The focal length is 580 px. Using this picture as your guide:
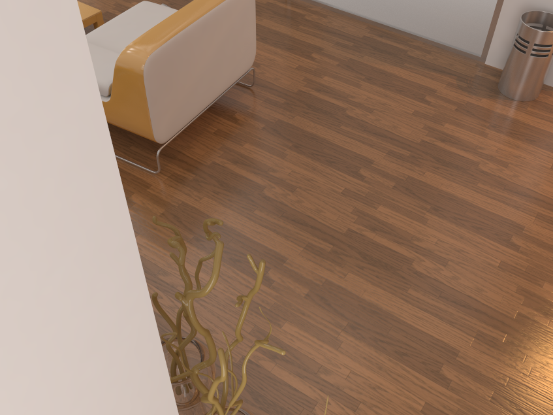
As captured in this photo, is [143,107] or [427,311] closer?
[427,311]

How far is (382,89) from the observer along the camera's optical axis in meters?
3.45

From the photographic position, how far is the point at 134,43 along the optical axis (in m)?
2.51

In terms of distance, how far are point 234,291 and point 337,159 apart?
3.21 ft

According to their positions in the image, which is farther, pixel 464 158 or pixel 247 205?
pixel 464 158

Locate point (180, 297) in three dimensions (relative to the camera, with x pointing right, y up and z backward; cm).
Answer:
(-18, -17, -108)

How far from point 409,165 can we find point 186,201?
115 cm

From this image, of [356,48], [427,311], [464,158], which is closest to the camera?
[427,311]

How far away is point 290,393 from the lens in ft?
6.84

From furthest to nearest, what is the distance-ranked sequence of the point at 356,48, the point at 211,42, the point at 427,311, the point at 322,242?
the point at 356,48 → the point at 211,42 → the point at 322,242 → the point at 427,311

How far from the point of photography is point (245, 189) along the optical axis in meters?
2.83

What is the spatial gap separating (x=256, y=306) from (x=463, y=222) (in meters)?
1.07

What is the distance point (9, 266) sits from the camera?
1.76ft

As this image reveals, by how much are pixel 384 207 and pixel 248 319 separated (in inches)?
35.0

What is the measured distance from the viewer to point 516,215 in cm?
272

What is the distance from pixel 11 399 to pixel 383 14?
3.77 meters

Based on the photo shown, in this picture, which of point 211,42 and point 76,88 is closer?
point 76,88

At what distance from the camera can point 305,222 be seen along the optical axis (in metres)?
2.68

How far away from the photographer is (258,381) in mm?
2119

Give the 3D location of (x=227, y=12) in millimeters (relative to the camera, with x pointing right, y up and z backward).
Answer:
(-239, 953, -2847)

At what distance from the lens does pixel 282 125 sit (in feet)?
10.5

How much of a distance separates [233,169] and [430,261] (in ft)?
3.52

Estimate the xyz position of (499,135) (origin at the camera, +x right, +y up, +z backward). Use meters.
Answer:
(1.23, 0.40, -3.15)
